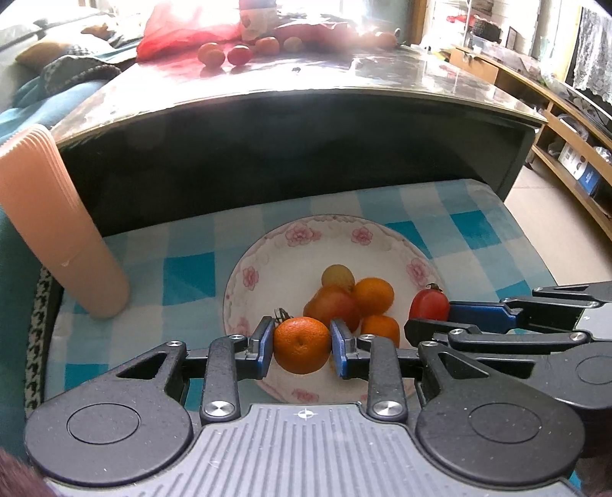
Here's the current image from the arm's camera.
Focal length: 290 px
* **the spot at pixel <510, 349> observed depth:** 9 centimetres
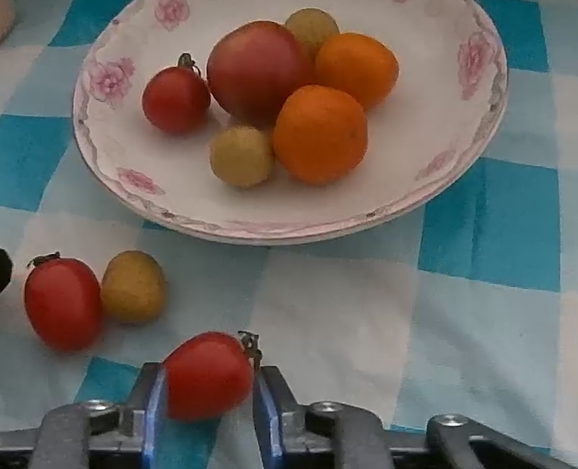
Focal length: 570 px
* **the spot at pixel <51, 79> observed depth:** 29 centimetres
